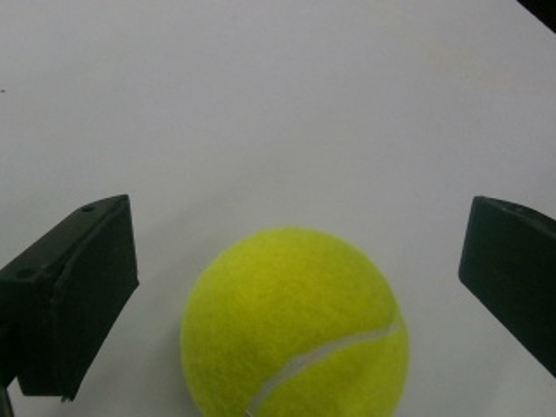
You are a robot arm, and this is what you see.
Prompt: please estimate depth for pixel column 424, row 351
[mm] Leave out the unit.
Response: 165

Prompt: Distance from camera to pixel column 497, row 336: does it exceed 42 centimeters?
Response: No.

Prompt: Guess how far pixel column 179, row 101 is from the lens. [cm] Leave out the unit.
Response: 17.7

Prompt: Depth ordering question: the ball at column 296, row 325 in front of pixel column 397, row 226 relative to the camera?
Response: Yes.

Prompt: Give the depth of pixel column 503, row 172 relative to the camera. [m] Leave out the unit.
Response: 0.228

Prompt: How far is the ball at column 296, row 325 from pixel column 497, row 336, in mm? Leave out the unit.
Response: 139

